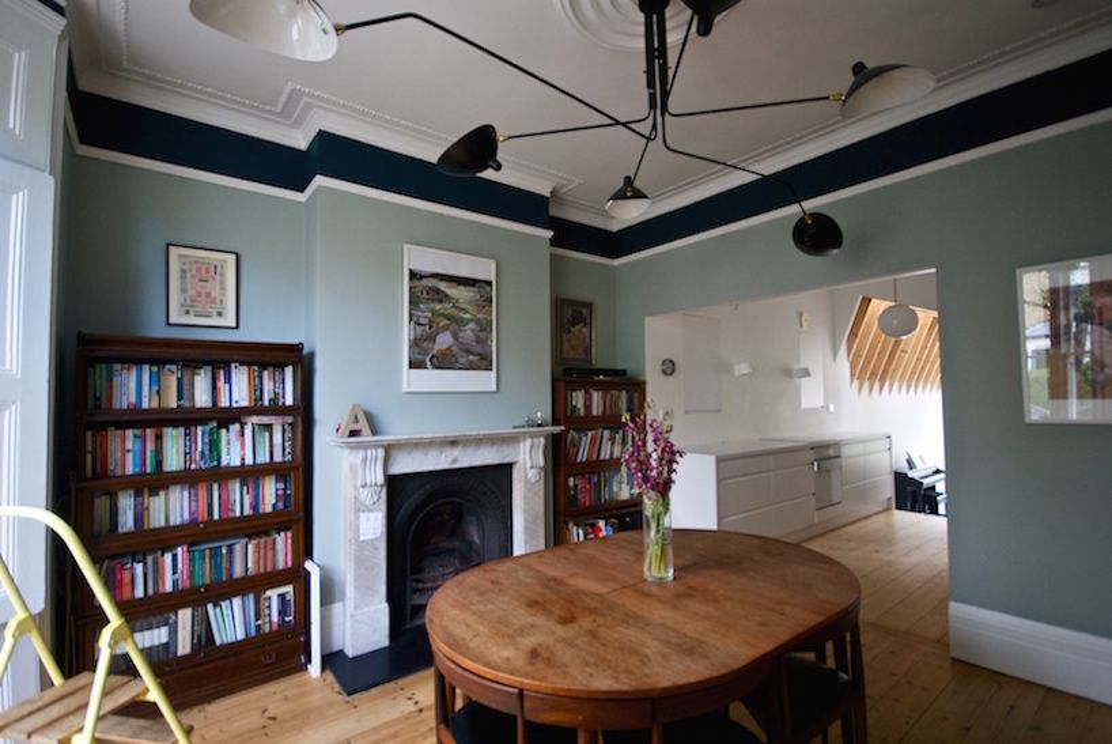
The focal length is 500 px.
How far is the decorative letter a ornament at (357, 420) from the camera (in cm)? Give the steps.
Edge pixels: (336, 431), (373, 431)
True size ≈ 20.3 cm
Size in the image = 373 − 336 = 37 px
Distance from the camera = focal length × true size ÷ size in the image = 500 × 20.3 ÷ 37 = 274.3 cm
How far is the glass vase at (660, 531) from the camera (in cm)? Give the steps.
Edge pixels: (657, 494), (658, 581)
True size ≈ 28.7 cm
Size in the image = √((658 − 657)² + (581 − 494)²) = 87 px
Distance from the camera = focal length × true size ÷ size in the image = 500 × 28.7 ÷ 87 = 164.9 cm
